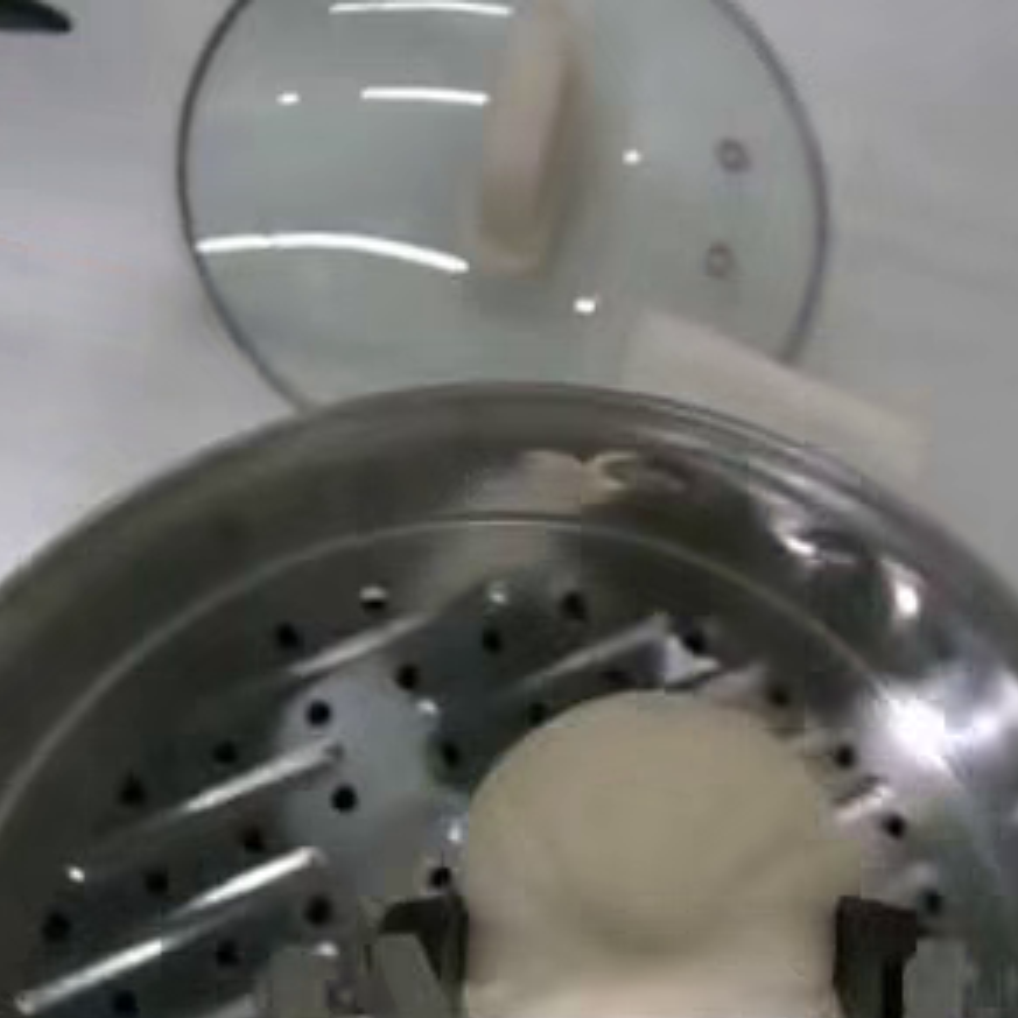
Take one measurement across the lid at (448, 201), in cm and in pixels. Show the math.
Physical size ≈ 27.3 cm
Edges: (183, 201), (823, 201)
Apparent size = 823 − 183 = 640 px
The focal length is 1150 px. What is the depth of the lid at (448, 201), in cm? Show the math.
Distance from the camera = focal length × physical size ÷ apparent size = 1150 × 27.3 ÷ 640 = 49.1 cm
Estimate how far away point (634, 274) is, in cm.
48.8
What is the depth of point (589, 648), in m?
0.298
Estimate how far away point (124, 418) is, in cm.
44.6
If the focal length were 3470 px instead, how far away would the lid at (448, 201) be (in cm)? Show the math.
Distance from the camera = focal length × physical size ÷ apparent size = 3470 × 27.3 ÷ 640 = 148.0 cm
